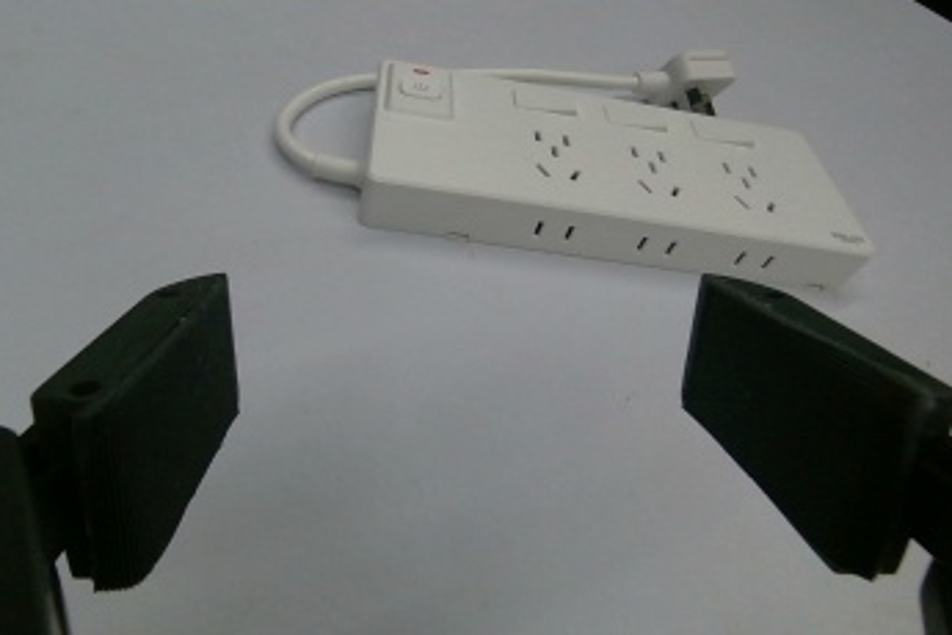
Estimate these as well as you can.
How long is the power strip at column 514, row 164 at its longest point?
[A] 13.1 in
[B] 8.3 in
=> [B]
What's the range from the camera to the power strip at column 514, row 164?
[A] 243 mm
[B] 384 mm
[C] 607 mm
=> [A]
